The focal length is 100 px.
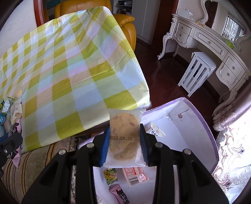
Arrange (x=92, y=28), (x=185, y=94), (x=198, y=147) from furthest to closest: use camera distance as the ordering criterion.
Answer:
1. (x=185, y=94)
2. (x=92, y=28)
3. (x=198, y=147)

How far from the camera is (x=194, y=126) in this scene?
0.775 ft

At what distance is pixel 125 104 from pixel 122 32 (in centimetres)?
18.9

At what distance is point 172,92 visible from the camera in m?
1.011

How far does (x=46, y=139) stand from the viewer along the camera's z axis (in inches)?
5.32

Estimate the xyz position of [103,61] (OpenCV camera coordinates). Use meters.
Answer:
(-0.061, -0.117, 0.245)

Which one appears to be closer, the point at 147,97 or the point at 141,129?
the point at 141,129

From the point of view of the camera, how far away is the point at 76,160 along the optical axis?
6.1 cm

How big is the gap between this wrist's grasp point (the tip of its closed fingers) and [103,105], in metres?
0.076

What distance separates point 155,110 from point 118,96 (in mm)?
96

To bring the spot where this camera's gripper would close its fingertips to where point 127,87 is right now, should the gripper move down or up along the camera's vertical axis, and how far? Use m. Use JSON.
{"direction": "up", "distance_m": 0.070}

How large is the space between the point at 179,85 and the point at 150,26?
4.082ft

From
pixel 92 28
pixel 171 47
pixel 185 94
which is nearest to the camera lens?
pixel 92 28

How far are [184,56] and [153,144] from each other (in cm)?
180.1

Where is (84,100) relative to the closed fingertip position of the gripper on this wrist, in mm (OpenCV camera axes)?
(-85, -43, 57)

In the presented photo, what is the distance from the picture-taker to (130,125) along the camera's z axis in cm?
10.7

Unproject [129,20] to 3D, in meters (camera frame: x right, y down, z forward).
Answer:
(0.047, -0.889, 0.764)

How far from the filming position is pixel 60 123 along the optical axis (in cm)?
15.6

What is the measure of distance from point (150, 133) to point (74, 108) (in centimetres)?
20.5

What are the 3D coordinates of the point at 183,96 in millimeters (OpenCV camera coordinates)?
(686, -82, 993)

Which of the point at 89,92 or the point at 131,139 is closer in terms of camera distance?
the point at 131,139

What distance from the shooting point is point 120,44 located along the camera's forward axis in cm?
20.8

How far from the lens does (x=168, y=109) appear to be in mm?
257

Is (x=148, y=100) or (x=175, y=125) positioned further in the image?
(x=175, y=125)

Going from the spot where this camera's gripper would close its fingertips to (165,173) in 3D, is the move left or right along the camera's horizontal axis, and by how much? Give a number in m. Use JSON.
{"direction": "right", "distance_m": 0.025}

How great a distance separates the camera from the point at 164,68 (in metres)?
1.237

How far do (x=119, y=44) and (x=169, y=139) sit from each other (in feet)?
1.061
